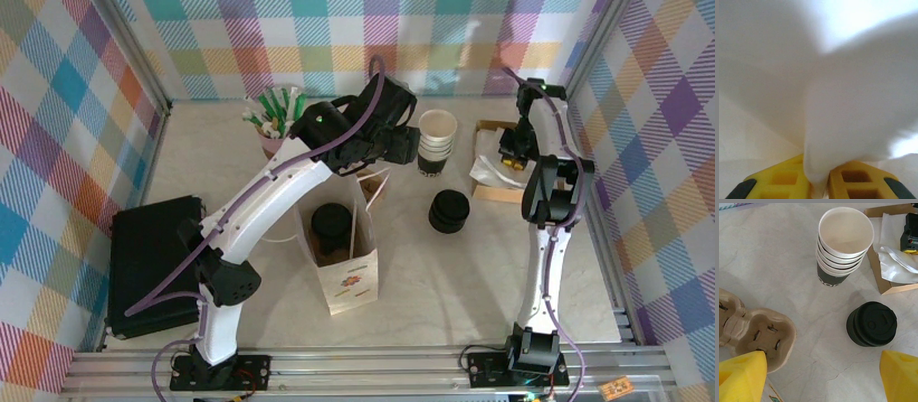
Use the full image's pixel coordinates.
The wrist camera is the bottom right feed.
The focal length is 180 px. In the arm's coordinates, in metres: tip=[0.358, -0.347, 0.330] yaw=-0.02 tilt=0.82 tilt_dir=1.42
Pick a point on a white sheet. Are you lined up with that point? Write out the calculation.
White sheet: pixel (916, 267)
Where the gripper would land if lowered straight down: (801, 359)
Error right in the image ≈ 0.269 m
Error up in the image ≈ 0.212 m
Image right, in the arm's axes = (cos(yaw), sin(yaw)) = (cos(-0.02), sin(-0.02)) = (1.000, -0.020)
Image up, in the arm's axes = (-sin(yaw), cos(yaw)) = (0.020, 1.000)
Move = error right × image right + error up × image up = 0.269 × (1.000, -0.020) + 0.212 × (0.020, 1.000) = (0.273, 0.207) m
Target = tip + move = (0.358, -0.347) + (0.273, 0.207) = (0.631, -0.140) m
Distance to move = √(0.273² + 0.207²) = 0.343 m
Lined up (within 0.02 m)? 0.343 ≥ 0.02, so no
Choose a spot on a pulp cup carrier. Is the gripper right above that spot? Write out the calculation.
Pulp cup carrier: pixel (732, 324)
Where the gripper would land if lowered straight down: (801, 359)
Error right in the image ≈ -0.126 m
Error up in the image ≈ 0.059 m
Image right, in the arm's axes = (cos(yaw), sin(yaw)) = (cos(-0.02), sin(-0.02)) = (1.000, -0.020)
Image up, in the arm's axes = (-sin(yaw), cos(yaw)) = (0.020, 1.000)
Move = error right × image right + error up × image up = -0.126 × (1.000, -0.020) + 0.059 × (0.020, 1.000) = (-0.125, 0.062) m
Target = tip + move = (0.358, -0.347) + (-0.125, 0.062) = (0.233, -0.285) m
Distance to move = √((-0.125)² + 0.062²) = 0.140 m
Lined up (within 0.02 m)? 0.140 ≥ 0.02, so no
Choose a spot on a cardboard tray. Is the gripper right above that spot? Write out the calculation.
Cardboard tray: pixel (875, 255)
Where the gripper would land if lowered straight down: (801, 359)
Error right in the image ≈ 0.165 m
Error up in the image ≈ 0.231 m
Image right, in the arm's axes = (cos(yaw), sin(yaw)) = (cos(-0.02), sin(-0.02)) = (1.000, -0.020)
Image up, in the arm's axes = (-sin(yaw), cos(yaw)) = (0.020, 1.000)
Move = error right × image right + error up × image up = 0.165 × (1.000, -0.020) + 0.231 × (0.020, 1.000) = (0.170, 0.228) m
Target = tip + move = (0.358, -0.347) + (0.170, 0.228) = (0.528, -0.119) m
Distance to move = √(0.170² + 0.228²) = 0.284 m
Lined up (within 0.02 m)? 0.284 ≥ 0.02, so no
